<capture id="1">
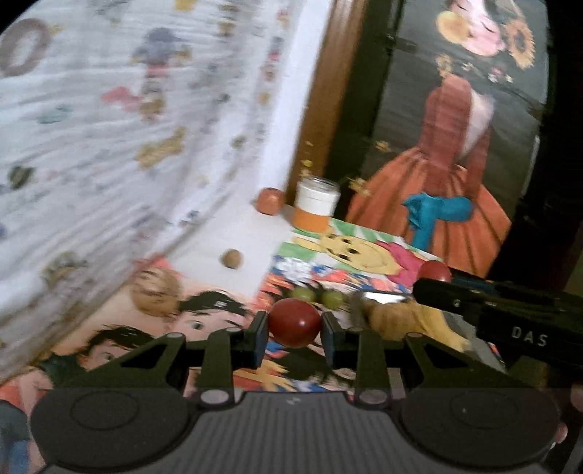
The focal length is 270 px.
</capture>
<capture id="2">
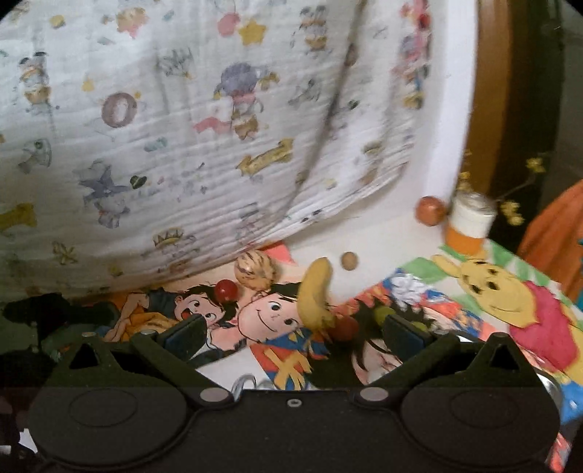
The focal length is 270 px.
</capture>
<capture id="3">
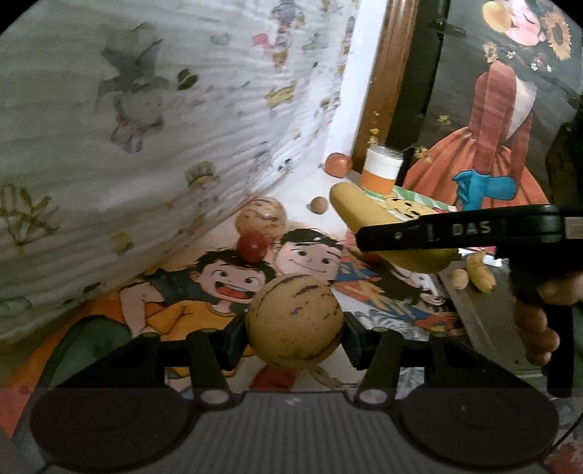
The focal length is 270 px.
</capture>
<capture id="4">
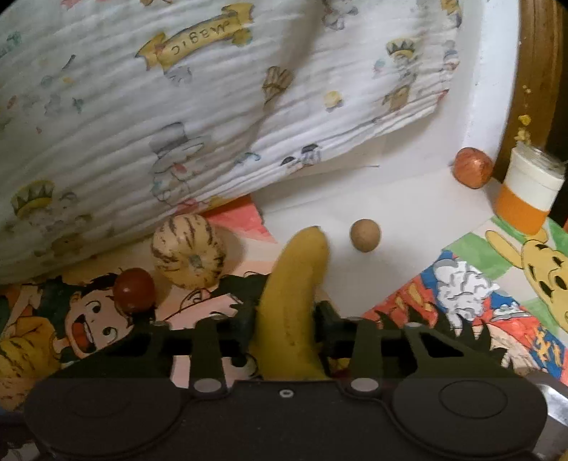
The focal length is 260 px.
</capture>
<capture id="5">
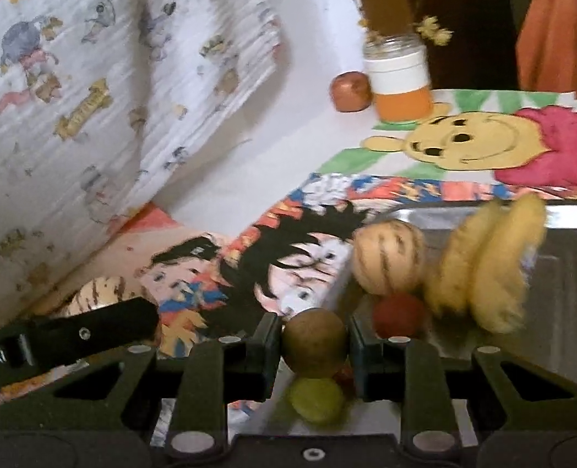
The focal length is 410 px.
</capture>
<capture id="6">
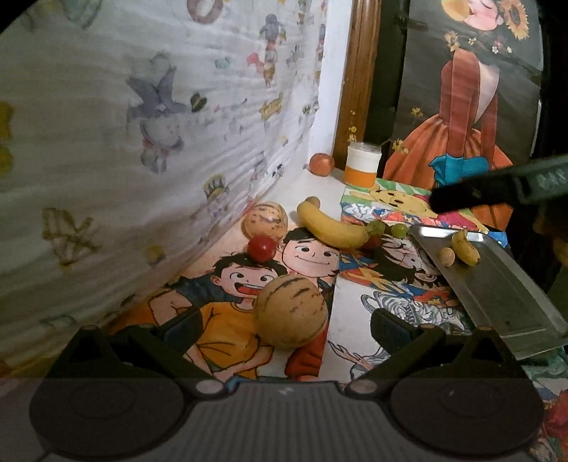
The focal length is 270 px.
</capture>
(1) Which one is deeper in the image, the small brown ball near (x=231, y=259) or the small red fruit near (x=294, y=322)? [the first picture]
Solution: The small brown ball, by depth.
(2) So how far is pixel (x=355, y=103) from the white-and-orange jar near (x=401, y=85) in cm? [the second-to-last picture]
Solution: Around 11 centimetres.
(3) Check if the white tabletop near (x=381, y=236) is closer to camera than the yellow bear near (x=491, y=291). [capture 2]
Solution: No
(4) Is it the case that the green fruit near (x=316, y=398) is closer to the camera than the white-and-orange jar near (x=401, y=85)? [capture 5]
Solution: Yes
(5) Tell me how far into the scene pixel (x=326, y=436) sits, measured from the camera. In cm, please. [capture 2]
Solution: Roughly 4 centimetres from the viewpoint.
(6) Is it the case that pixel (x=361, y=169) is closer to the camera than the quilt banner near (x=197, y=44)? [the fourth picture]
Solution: No
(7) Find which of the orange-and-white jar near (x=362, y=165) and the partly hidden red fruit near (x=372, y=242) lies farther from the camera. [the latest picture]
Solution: The orange-and-white jar is the farther one.
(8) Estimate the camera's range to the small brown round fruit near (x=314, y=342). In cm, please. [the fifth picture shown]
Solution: Approximately 13 centimetres.
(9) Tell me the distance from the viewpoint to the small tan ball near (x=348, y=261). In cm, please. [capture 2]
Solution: Roughly 39 centimetres from the viewpoint.
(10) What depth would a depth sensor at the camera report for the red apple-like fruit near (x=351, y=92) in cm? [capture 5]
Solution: Its depth is about 57 centimetres.
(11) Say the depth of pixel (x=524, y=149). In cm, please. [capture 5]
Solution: About 37 centimetres from the camera.
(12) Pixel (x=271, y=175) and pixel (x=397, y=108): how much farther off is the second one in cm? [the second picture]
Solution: It's 5 centimetres deeper.
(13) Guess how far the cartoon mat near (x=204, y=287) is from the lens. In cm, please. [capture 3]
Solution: It's 21 centimetres away.
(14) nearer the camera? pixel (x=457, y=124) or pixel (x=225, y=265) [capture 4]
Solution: Pixel (x=225, y=265), it seems.
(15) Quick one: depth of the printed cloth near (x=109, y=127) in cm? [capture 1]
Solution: 15 centimetres.
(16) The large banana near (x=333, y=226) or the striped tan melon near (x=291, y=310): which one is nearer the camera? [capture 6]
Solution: The striped tan melon.
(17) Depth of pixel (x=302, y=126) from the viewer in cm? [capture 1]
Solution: I'd say 57 centimetres.
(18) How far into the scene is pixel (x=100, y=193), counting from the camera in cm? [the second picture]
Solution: 22 centimetres or so.
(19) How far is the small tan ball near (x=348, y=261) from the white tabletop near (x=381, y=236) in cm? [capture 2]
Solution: 13 centimetres
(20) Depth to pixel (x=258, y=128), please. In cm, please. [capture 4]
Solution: That's 18 centimetres.
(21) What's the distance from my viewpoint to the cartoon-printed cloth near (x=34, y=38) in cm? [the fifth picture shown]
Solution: 29 centimetres.
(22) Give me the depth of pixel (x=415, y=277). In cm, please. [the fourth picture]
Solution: The camera is 19 centimetres from pixel (x=415, y=277).
